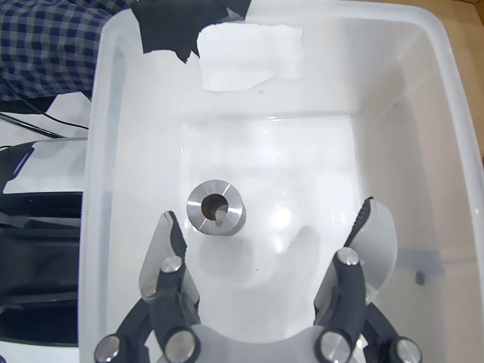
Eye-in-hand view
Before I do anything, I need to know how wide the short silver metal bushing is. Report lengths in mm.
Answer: 39
